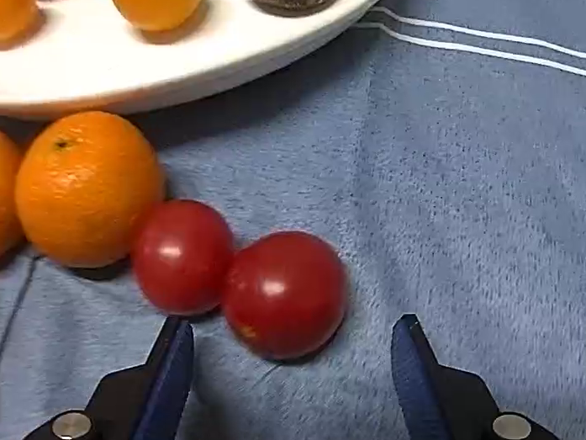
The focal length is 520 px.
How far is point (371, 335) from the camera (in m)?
0.130
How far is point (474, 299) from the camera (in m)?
0.136
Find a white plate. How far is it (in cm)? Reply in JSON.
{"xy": [82, 62], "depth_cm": 19.8}
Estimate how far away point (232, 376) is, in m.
0.127
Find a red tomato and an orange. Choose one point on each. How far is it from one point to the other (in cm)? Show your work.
Red tomato: pixel (283, 301), depth ~ 11.4 cm
Orange: pixel (87, 183), depth ~ 12.7 cm
Offset across the image ~ 5.8 cm
Depth offset = 12.7 - 11.4 = 1.3 cm
Straight-line distance = sqrt(offset across the image**2 + depth offset**2) = sqrt(5.8**2 + 1.3**2) = 5.9 cm
